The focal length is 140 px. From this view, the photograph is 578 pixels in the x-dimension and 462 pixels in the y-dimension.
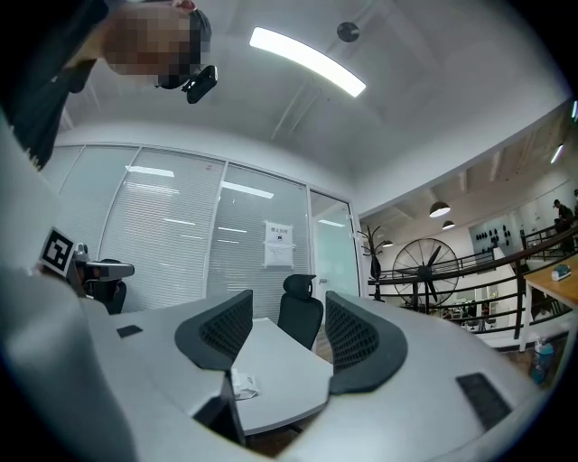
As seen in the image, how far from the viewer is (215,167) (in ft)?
4.313

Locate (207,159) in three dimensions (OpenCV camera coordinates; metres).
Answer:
(-0.918, -0.749, 1.294)

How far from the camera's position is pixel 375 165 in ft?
6.628

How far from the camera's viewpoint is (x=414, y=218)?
2956 mm

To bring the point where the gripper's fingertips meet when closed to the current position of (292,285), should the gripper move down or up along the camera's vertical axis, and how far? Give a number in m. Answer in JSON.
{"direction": "down", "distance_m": 0.374}

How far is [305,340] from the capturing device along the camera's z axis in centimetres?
62.7

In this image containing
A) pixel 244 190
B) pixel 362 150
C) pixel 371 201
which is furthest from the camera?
pixel 362 150

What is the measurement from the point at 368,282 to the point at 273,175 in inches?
80.21

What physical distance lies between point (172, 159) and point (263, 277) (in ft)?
5.144

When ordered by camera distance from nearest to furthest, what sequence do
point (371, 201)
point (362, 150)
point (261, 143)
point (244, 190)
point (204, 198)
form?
1. point (204, 198)
2. point (244, 190)
3. point (261, 143)
4. point (371, 201)
5. point (362, 150)

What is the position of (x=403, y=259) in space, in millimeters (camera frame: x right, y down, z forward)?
(1293, 376, 1277)

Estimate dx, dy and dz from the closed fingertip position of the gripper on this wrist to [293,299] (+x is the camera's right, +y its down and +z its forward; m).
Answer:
(0.029, 0.467, 0.803)

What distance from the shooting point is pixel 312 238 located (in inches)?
63.28

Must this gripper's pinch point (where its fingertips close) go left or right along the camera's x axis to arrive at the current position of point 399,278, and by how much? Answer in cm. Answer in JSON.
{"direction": "right", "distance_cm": 124.5}

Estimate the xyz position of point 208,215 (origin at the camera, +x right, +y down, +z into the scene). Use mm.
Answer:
(-754, -105, 1150)

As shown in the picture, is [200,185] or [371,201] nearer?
[200,185]

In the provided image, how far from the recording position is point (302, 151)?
202.6 centimetres

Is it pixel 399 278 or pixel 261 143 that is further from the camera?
pixel 261 143

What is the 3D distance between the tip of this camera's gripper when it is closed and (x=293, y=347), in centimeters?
76.3

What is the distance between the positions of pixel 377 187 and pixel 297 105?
1.793 meters

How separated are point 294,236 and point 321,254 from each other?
0.424 m

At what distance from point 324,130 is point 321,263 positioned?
2213mm

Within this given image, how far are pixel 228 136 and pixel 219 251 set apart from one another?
56.94 inches

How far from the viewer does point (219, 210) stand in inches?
47.75

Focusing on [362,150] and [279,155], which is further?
[362,150]

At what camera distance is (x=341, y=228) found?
6.481ft

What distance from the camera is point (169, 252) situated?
2.969 feet
